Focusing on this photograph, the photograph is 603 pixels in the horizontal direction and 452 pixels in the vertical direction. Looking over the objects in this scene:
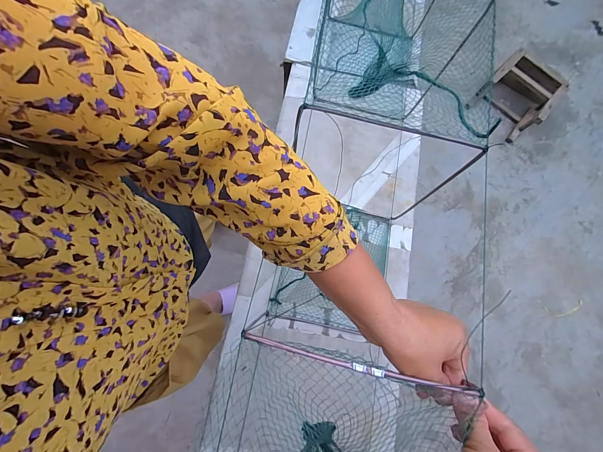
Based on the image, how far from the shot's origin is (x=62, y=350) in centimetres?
20.5

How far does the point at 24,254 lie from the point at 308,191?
6.61 inches

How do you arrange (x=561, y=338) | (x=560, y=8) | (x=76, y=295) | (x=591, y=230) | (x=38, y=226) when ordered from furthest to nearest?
(x=560, y=8), (x=591, y=230), (x=561, y=338), (x=76, y=295), (x=38, y=226)

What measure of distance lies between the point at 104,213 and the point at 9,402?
121mm

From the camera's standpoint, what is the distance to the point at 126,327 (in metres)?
0.260

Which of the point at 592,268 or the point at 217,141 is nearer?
the point at 217,141

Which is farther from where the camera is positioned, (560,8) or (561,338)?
(560,8)

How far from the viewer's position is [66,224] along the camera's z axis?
185 millimetres

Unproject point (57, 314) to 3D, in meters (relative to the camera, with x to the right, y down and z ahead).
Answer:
(-0.163, 0.059, 0.195)

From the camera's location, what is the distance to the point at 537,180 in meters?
1.434

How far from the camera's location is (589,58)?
1.685 m

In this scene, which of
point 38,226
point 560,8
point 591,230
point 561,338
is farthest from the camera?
point 560,8

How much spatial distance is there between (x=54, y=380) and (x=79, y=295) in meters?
0.055

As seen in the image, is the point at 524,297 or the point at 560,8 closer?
the point at 524,297

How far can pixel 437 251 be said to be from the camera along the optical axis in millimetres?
1282

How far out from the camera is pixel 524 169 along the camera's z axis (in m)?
1.448

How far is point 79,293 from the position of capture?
0.689 feet

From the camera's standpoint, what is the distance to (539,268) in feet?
4.325

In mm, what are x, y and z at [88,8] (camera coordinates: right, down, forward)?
(-97, -98, 132)

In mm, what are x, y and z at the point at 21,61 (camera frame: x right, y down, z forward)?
(-113, -66, 117)

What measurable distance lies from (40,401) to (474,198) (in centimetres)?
152.9

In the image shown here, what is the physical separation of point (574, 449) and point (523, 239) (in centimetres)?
81.9

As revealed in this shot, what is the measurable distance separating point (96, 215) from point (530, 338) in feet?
5.097
